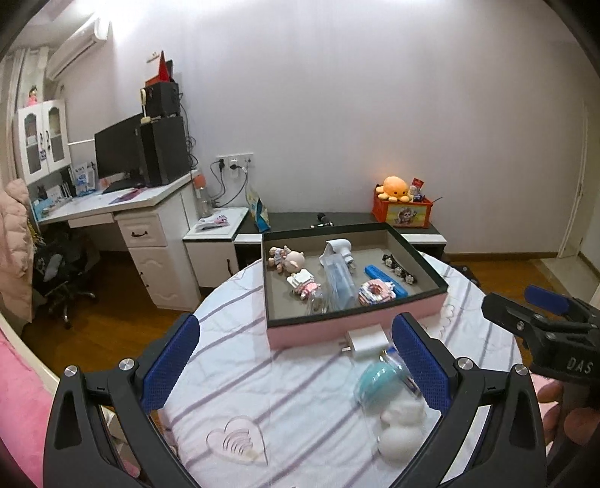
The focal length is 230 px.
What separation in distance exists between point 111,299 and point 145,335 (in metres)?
0.585

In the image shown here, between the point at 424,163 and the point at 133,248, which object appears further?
the point at 424,163

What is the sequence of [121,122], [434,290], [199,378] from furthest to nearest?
[121,122] → [434,290] → [199,378]

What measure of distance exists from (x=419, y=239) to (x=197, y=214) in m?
1.310

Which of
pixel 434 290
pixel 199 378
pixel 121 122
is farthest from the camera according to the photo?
pixel 121 122

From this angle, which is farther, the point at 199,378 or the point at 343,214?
the point at 343,214

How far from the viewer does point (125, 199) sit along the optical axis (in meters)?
0.936

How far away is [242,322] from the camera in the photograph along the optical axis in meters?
0.338

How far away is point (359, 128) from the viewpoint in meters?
1.210

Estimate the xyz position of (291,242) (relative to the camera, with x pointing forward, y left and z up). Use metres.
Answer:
(0.483, 0.017, 0.002)

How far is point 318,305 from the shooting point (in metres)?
0.326

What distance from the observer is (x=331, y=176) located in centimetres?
136.8

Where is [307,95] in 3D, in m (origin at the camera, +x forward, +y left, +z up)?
(1.124, -0.047, 0.839)

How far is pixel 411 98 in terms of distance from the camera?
42.56 inches

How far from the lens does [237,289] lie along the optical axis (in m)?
0.405

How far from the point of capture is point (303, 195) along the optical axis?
1.433m

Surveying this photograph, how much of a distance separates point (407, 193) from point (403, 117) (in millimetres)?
470

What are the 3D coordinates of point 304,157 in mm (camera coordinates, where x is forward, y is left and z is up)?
(1314, -30, 512)

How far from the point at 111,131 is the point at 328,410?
70.37 inches

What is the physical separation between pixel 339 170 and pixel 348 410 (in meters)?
1.311

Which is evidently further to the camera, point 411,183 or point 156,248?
point 411,183

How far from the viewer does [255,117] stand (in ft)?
3.920

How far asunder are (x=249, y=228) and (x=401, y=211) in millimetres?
875
